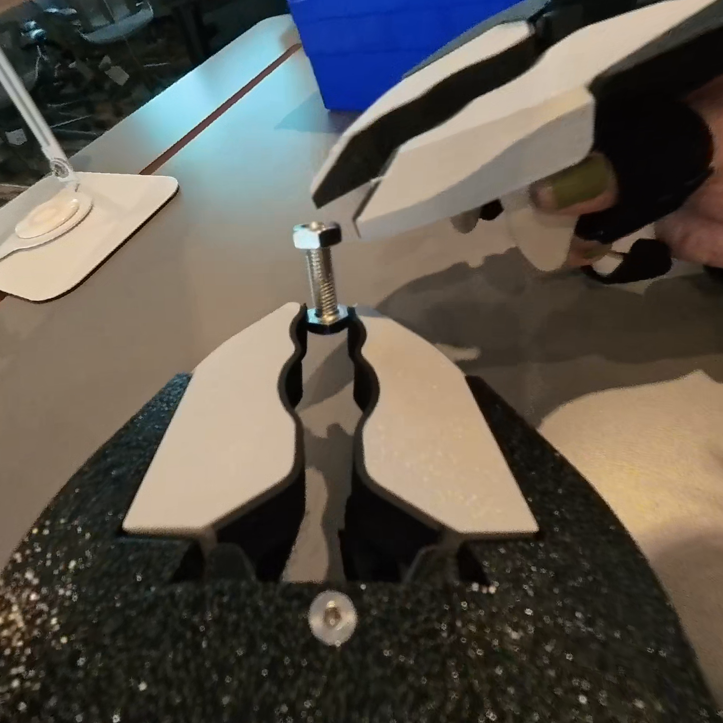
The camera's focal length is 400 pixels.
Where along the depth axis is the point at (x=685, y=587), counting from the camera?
about 138 mm

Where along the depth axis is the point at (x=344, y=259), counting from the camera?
about 257 mm

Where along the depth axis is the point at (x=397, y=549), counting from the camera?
about 75 mm

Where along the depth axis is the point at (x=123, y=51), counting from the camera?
about 2521 mm

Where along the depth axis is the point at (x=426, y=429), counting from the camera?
about 83 mm

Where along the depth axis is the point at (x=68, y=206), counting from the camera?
about 355 mm

